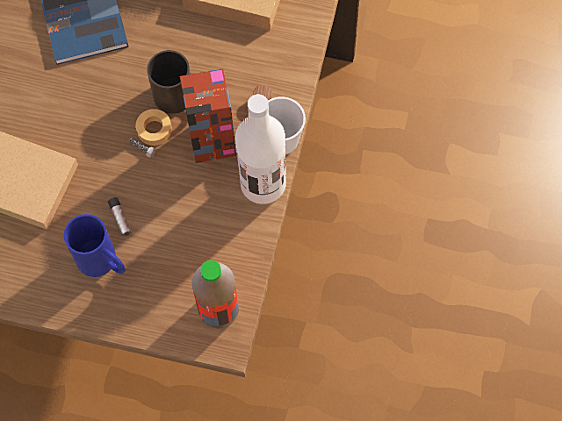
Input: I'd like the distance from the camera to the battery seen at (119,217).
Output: 2.10 m.
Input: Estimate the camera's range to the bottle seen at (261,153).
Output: 1.94 m.
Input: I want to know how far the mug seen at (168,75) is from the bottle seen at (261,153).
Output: 0.34 m.
